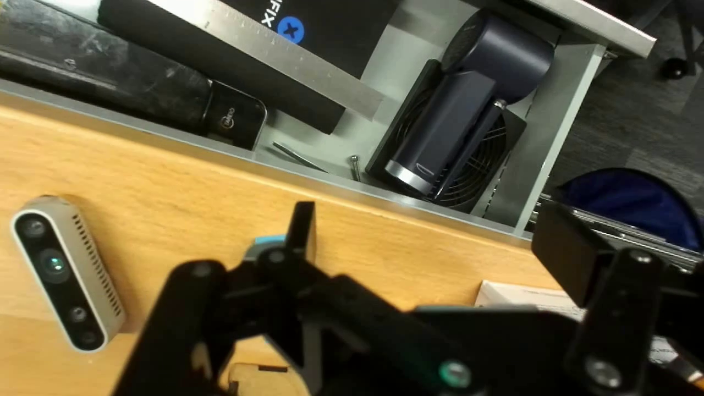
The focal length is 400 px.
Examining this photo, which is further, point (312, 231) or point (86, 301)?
point (86, 301)

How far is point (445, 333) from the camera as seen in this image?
3.35 inches

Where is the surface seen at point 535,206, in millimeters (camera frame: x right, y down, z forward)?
(170, 6, 376)

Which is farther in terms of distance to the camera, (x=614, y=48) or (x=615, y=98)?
(x=615, y=98)

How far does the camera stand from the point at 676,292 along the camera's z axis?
11.0 centimetres

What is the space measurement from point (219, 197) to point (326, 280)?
0.551 ft

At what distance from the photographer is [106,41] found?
0.317 meters

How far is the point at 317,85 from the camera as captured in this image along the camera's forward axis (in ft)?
1.174

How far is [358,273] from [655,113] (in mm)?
1496

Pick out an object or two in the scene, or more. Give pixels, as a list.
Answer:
- Lego (269, 239)

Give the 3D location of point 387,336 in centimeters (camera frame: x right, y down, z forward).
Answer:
(0.6, 2.6, 7.6)

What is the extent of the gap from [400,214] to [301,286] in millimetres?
185

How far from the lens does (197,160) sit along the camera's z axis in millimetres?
239

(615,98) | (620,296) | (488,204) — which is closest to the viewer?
(620,296)

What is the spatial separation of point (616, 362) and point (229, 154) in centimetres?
25.3

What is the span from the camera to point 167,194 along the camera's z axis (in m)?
0.239

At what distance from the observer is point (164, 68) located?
331 mm

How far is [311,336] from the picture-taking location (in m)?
0.095
